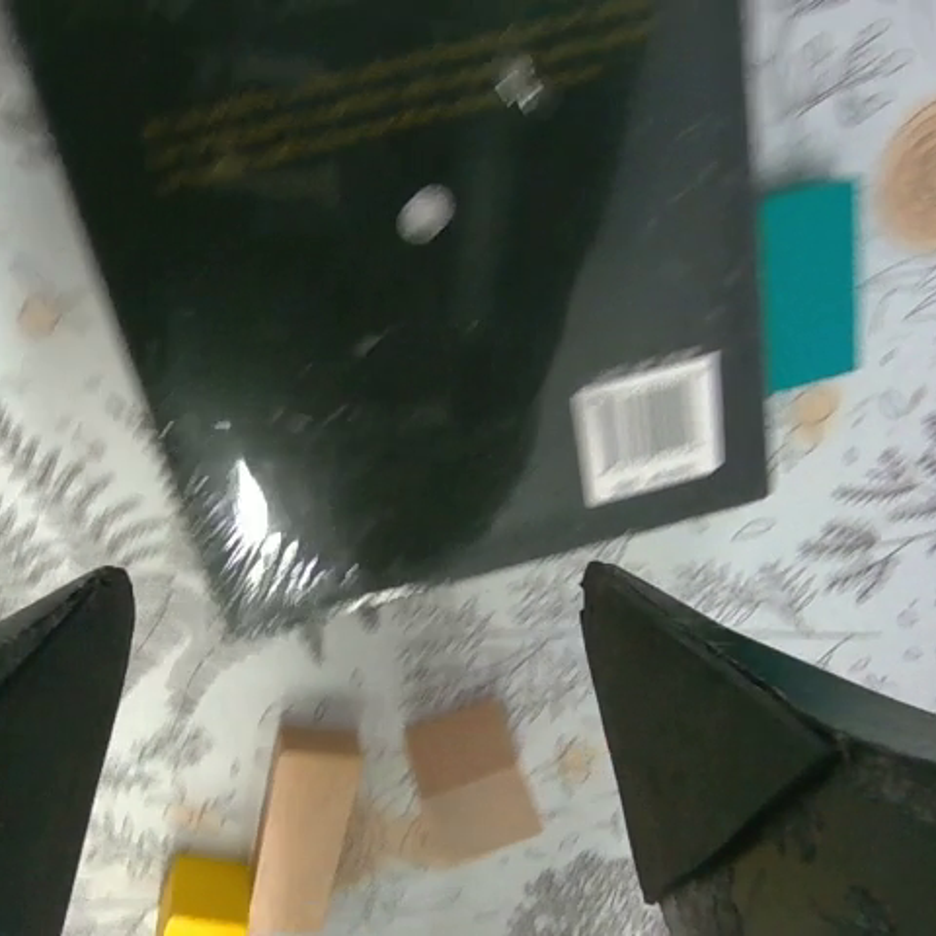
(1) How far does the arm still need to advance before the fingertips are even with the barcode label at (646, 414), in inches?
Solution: Around 2.5 inches.
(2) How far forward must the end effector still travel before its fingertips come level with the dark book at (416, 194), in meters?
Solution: Around 0.082 meters.
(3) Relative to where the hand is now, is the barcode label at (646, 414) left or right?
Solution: Right.
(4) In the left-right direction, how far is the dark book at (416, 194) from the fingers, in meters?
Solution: Right by 0.013 meters.
